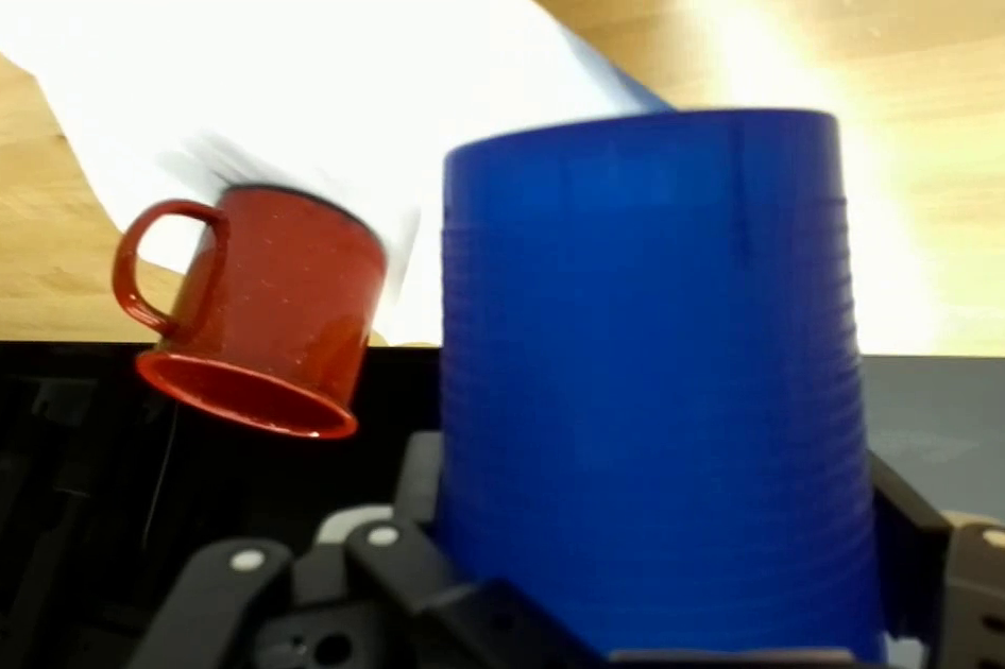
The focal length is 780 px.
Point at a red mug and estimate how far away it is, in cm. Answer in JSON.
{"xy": [256, 357], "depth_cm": 28.8}
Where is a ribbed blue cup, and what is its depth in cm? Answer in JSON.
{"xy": [657, 492], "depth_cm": 10.6}
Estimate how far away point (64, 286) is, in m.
0.490
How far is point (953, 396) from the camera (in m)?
1.075
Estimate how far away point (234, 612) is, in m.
0.098
